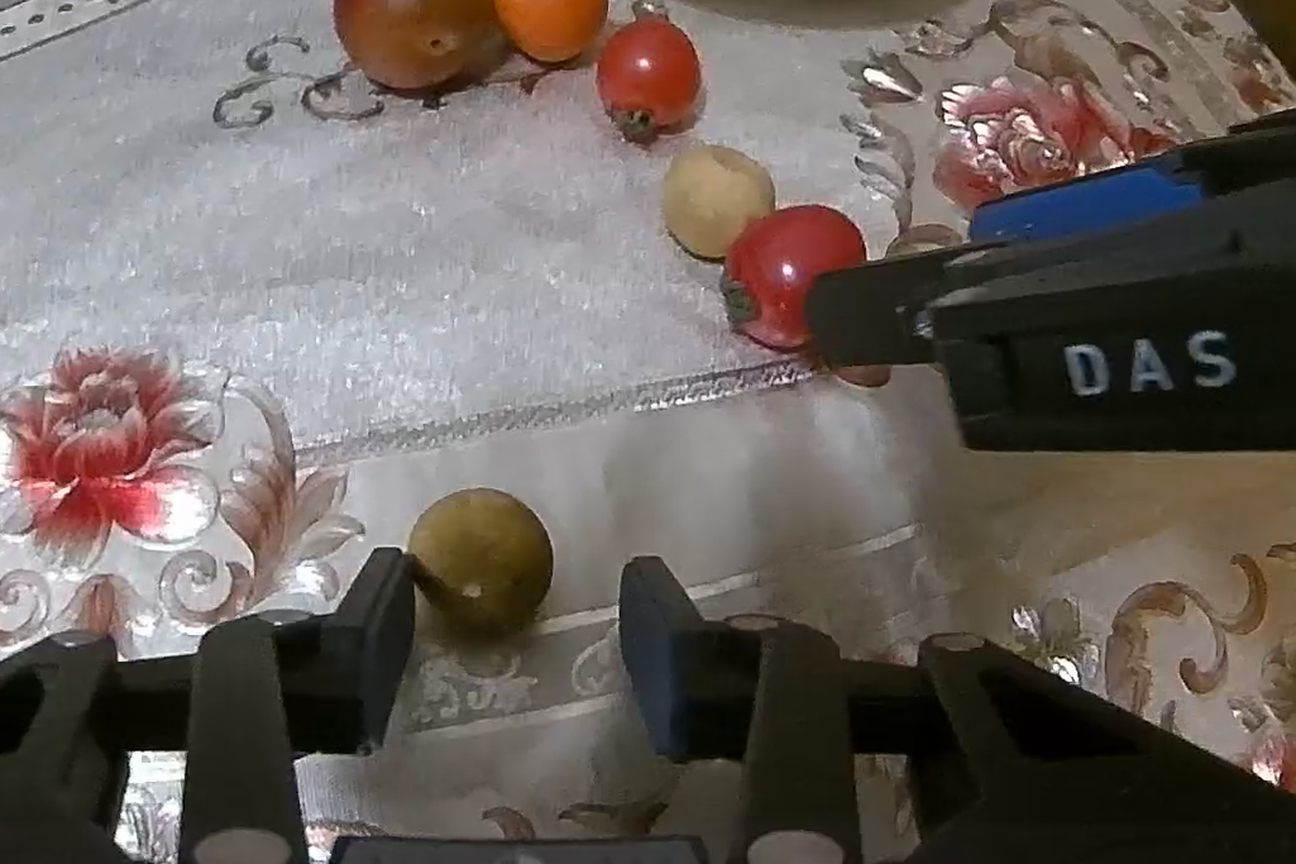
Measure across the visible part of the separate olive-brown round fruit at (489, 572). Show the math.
True size ≈ 2.8 cm
Opposite edges: (449, 493), (519, 632)
Size in the image = √((519 − 449)² + (632 − 493)²) = 156 px
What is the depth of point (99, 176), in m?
0.23
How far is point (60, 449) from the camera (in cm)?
18.8
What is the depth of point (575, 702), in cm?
16.5
